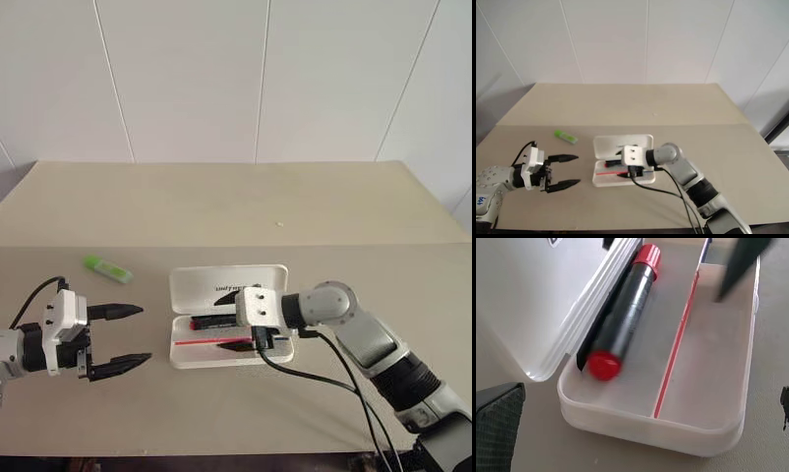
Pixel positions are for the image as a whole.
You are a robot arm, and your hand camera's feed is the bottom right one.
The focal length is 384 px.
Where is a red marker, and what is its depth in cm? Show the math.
Location: (622, 313)
Opposite edges: (611, 306), (639, 317)
Size in the image = √((639 - 611)² + (317 - 306)²) = 30 px
True size ≈ 1.8 cm
Distance = focal length · true size / size in the image = 384 · 1.8 / 30 = 23.0 cm
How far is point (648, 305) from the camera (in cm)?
24.2
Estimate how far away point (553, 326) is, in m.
0.20
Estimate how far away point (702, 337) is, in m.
0.22
